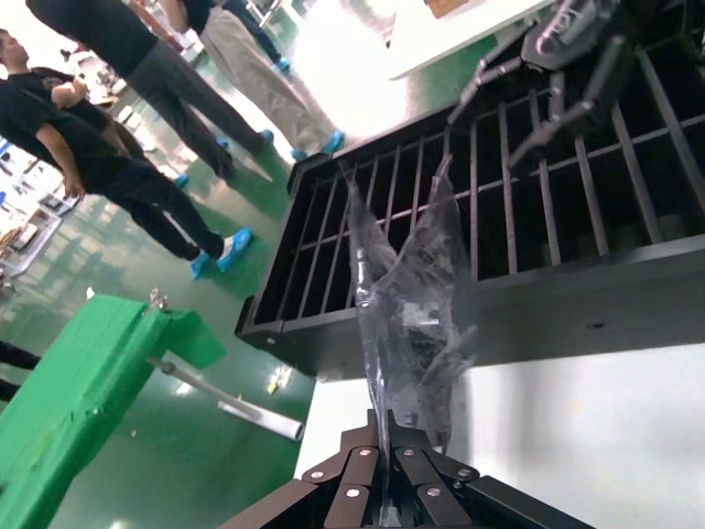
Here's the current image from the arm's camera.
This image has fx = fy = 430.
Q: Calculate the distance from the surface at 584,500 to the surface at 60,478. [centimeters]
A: 104.1cm
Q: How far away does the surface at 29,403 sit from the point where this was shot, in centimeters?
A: 122.4cm
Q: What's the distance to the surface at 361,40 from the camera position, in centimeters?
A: 346.7cm
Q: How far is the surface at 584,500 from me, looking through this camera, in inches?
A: 15.2in
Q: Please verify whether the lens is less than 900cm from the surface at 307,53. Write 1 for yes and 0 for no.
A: 1
